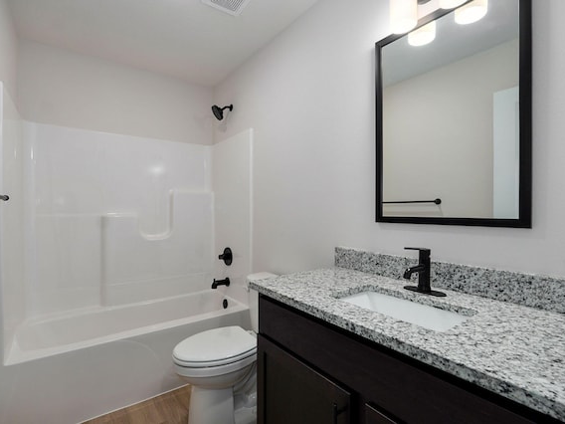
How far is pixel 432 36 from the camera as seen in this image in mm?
1166

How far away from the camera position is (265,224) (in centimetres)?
212

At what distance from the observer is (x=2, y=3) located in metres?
1.53

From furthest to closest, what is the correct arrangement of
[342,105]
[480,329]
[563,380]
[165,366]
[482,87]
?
[165,366]
[342,105]
[482,87]
[480,329]
[563,380]

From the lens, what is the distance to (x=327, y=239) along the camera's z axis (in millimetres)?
1601

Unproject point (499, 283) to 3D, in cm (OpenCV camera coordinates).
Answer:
(71, 23, 95)

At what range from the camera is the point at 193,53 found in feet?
7.21

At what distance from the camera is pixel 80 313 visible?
2165 mm

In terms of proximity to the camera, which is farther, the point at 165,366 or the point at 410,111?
the point at 165,366

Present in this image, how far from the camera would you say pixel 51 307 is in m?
2.09

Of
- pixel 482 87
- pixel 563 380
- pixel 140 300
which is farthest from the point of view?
pixel 140 300

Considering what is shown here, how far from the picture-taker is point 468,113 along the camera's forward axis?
3.53 ft

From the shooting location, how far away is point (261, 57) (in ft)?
7.06

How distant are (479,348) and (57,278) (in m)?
2.60

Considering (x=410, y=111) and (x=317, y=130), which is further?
(x=317, y=130)

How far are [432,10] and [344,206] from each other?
2.93 ft

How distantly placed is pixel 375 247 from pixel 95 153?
224 centimetres

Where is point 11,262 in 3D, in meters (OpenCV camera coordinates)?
(-1.64, 0.30, 1.69)

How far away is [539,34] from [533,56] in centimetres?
6

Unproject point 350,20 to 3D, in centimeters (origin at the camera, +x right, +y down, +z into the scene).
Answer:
(34, -97, 147)

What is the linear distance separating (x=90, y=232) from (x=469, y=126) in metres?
2.55

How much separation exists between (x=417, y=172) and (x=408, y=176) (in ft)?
0.13
